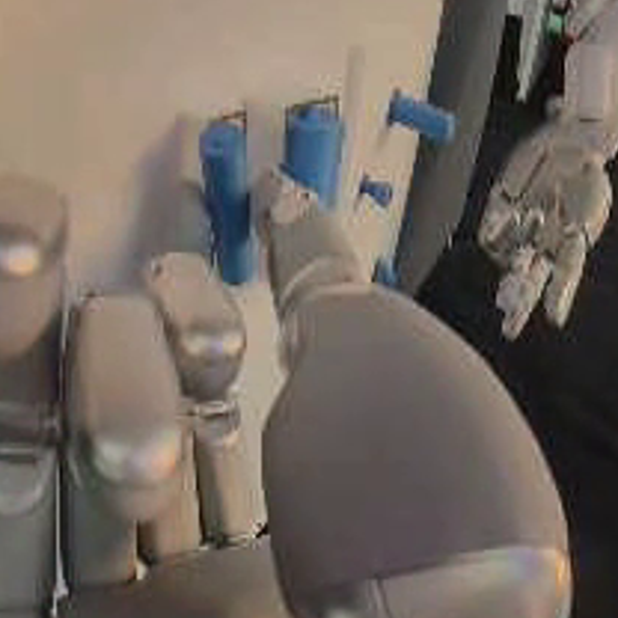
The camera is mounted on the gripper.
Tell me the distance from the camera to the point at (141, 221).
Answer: 0.132 metres
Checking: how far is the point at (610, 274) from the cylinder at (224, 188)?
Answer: 1.626 metres
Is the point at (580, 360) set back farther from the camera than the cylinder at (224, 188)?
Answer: yes
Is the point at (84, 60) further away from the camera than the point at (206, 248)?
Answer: no
